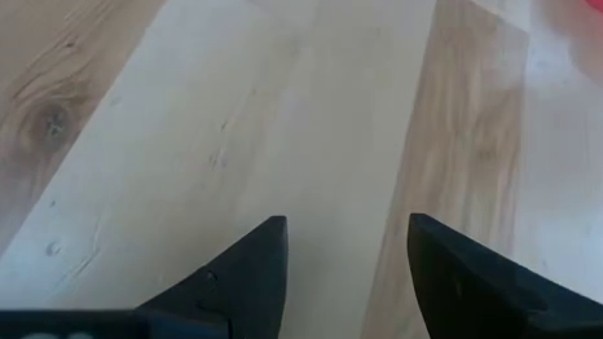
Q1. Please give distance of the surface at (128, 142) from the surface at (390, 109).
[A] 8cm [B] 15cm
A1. [A]

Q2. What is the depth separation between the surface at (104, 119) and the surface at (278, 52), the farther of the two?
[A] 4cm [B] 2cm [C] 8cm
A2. [B]

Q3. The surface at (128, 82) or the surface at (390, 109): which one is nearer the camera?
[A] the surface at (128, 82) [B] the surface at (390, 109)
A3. [A]

